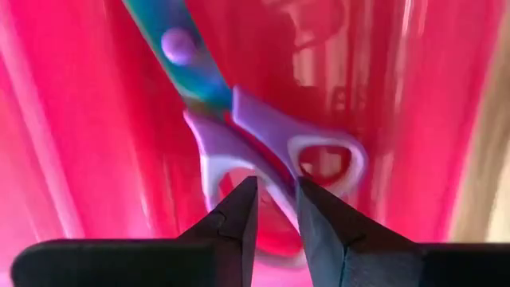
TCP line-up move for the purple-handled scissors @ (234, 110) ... left 2 cm, then up 3 cm
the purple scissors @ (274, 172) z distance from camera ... 12 cm
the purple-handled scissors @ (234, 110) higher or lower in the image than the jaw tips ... higher
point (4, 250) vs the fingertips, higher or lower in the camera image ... lower
